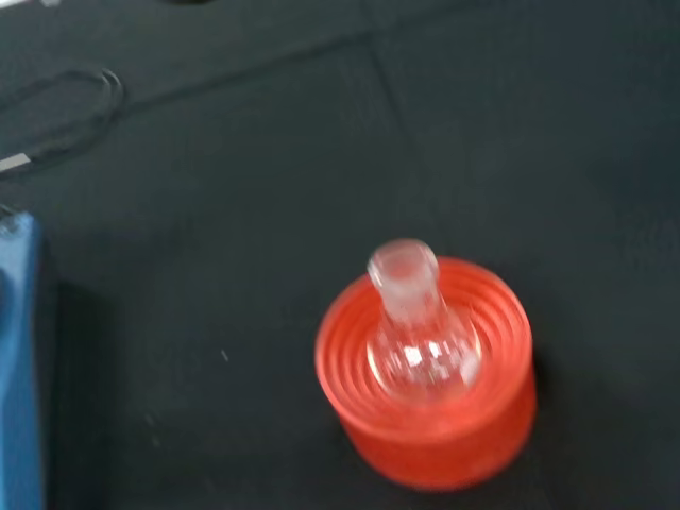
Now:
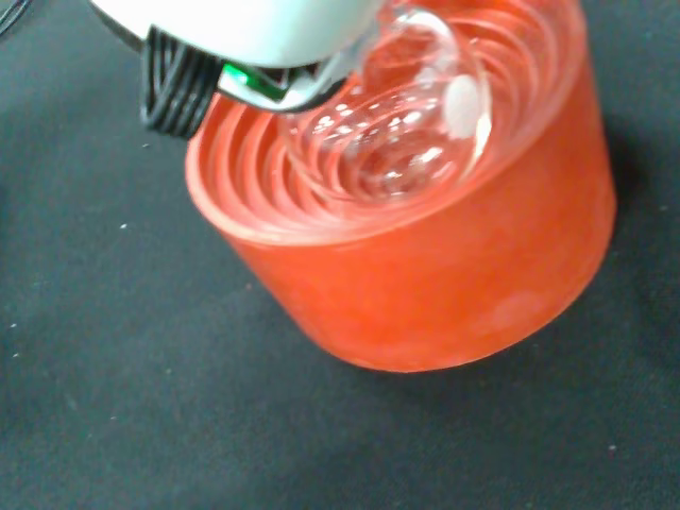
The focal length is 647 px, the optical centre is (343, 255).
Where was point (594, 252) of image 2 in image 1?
[524, 435]
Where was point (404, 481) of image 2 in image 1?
out of view
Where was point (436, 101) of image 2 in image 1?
[456, 360]
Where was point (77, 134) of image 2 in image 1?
[169, 263]
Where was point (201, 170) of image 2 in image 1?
[325, 373]
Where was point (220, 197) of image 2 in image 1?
[336, 391]
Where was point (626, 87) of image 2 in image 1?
[547, 324]
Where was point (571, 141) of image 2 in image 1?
[520, 397]
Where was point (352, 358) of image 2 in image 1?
[392, 477]
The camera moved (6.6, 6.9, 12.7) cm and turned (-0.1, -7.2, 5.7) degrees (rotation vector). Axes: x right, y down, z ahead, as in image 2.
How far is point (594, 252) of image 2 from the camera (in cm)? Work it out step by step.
Match in image 1: (524, 435)
Lens distortion: small
Corrected for the turn = (524, 435) rotated by (0.1, 7.2, -5.7) degrees = (633, 418)
Parallax in y = 418 - 252 = 166 px
Pixels from centre = 418 - 255 = 163 px
Depth = (focal length * move down - pixels from centre * move ahead) / parallax = (647 * 6.9 - 163 * 12.7) / 166 = (4464.3 - 2070.1) / 166 = 2394.2 / 166 = 14.4 cm
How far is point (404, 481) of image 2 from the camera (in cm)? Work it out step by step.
Match in image 1: out of view, so can't triangulate
Depth ~ 14.0 cm
